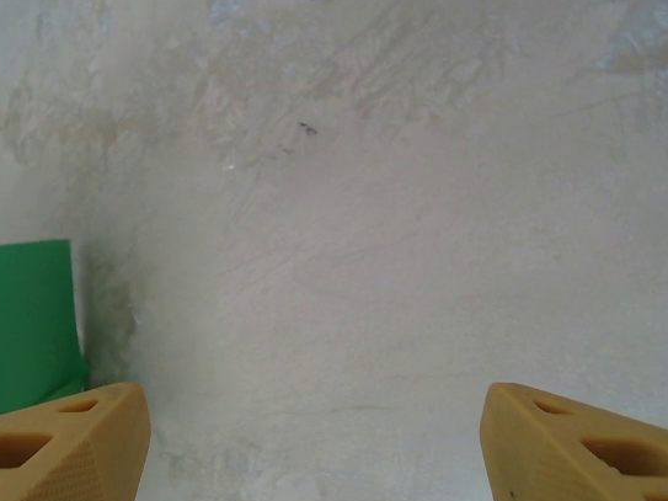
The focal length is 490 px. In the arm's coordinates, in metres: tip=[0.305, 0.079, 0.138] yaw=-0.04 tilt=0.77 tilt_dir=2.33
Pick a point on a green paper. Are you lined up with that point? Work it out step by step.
Green paper: at (12, 288)
Going straight down, the gripper lands at: (494, 323)
Offset right in the picture ≈ -0.268 m
Offset up in the picture ≈ 0.007 m
Picture right, in the arm's axes = (cos(yaw), sin(yaw)) = (cos(-0.04), sin(-0.04)) = (0.999, -0.040)
Picture up, in the arm's axes = (-sin(yaw), cos(yaw)) = (0.040, 0.999)
Move = offset right × picture right + offset up × picture up = -0.268 × (0.999, -0.040) + 0.007 × (0.040, 0.999) = (-0.267, 0.018) m
New position = tip + move = (0.305, 0.079) + (-0.267, 0.018) = (0.038, 0.097) m
Length of the move = √((-0.267)² + 0.018²) = 0.268 m
Lined up (within 0.02 m)? 0.268 ≥ 0.02, so no
